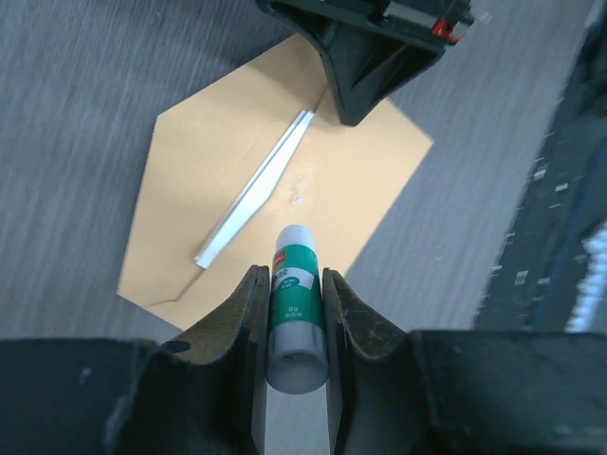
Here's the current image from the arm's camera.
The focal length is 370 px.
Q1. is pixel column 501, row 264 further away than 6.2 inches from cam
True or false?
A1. true

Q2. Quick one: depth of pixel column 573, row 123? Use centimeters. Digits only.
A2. 32

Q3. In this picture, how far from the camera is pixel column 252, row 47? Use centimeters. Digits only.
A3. 25

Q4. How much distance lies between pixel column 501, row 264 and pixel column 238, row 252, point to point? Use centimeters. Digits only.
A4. 23

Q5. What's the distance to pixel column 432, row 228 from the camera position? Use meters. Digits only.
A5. 0.30

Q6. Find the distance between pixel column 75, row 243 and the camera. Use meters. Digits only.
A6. 0.23

